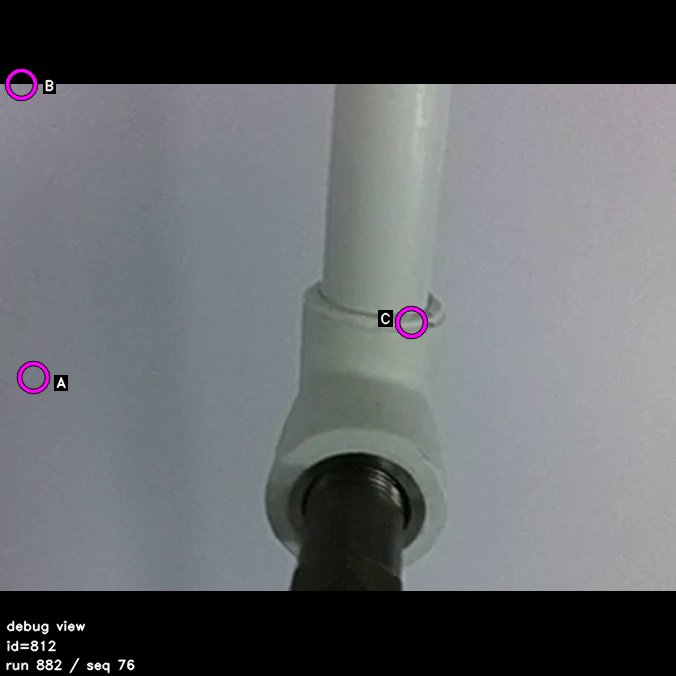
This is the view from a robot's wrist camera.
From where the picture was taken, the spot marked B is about 49 centimetres away.
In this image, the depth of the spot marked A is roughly 52 centimetres.
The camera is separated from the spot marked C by 14 centimetres.
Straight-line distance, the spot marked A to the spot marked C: 47 centimetres.
